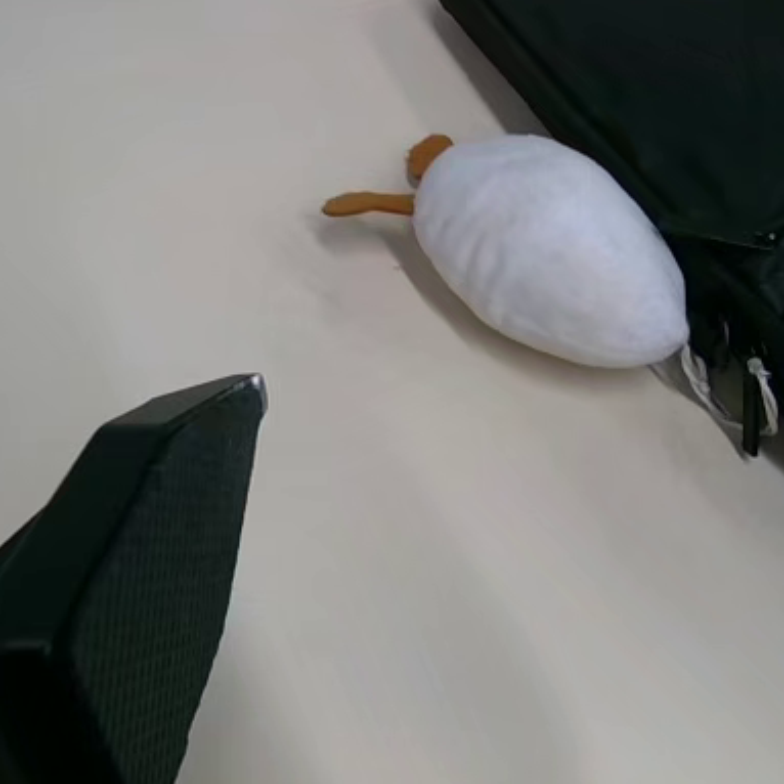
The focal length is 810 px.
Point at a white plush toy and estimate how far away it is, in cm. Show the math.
Pixel: (525, 226)
Edges: (477, 314), (585, 157)
Span in pixels = √((585 − 477)² + (314 − 157)²) = 191 px
Physical span ≈ 5.6 cm
Distance = focal length × physical span / span in pixels = 810 × 5.6 / 191 = 23.7 cm
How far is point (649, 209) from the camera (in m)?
0.246
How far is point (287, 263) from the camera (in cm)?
25.8
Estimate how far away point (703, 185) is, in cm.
24.6
